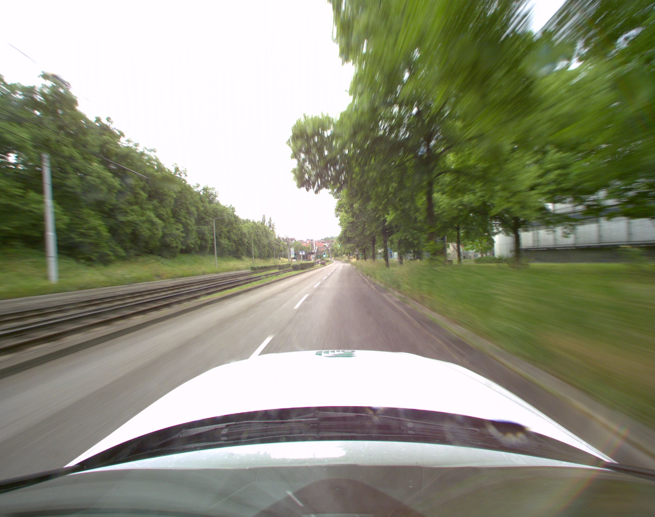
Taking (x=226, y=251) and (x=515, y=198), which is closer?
(x=515, y=198)

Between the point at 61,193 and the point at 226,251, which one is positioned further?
the point at 226,251

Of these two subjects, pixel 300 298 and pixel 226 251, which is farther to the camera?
pixel 226 251

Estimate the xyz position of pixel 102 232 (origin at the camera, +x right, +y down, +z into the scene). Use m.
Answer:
(-23.42, -2.47, 24.99)

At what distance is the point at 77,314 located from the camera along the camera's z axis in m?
8.57

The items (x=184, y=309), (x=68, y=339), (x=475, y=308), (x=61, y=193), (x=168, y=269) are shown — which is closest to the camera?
(x=475, y=308)

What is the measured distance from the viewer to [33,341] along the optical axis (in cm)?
516

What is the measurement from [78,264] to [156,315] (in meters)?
26.5

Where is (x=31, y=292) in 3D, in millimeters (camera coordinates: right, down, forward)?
(-20710, 2436, 16901)

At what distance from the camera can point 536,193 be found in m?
10.00

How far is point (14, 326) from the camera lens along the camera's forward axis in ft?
22.9

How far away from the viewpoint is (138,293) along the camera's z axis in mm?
14922

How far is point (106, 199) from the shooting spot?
89.0 feet

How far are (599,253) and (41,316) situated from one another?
42.4 meters

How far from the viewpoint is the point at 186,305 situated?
8881mm

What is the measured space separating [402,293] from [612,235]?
3005 cm

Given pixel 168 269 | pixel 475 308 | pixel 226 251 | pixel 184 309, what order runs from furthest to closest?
pixel 226 251
pixel 168 269
pixel 184 309
pixel 475 308

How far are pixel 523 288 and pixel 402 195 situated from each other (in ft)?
15.9

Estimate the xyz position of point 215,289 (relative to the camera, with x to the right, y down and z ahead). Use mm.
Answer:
(-7985, 2200, 16782)

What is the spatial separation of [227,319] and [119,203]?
35.2 meters

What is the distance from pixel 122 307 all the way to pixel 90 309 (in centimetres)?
217

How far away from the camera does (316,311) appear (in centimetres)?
750

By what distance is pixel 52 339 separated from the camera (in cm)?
547
